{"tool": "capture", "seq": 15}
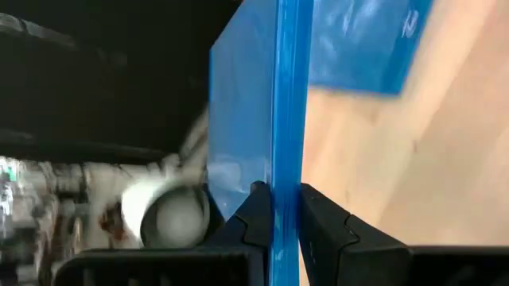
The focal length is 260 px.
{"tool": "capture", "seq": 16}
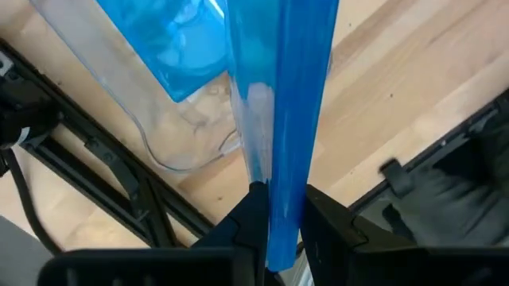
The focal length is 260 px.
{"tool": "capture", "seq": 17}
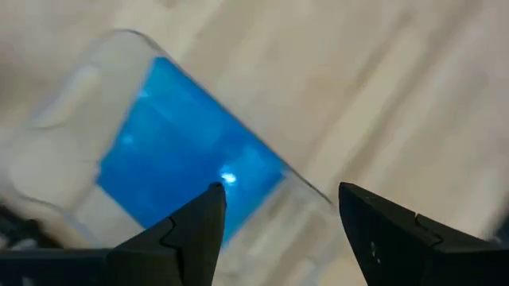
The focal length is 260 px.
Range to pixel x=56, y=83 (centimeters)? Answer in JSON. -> {"result_cm": 31.4}
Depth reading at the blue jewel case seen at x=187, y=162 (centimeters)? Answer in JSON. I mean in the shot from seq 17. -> {"result_cm": 31.7}
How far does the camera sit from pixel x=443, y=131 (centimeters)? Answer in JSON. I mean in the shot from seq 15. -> {"result_cm": 22.3}
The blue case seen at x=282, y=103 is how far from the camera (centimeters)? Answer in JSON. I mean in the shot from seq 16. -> {"result_cm": 7.4}
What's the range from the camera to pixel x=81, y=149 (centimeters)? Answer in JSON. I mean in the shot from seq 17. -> {"result_cm": 31.5}
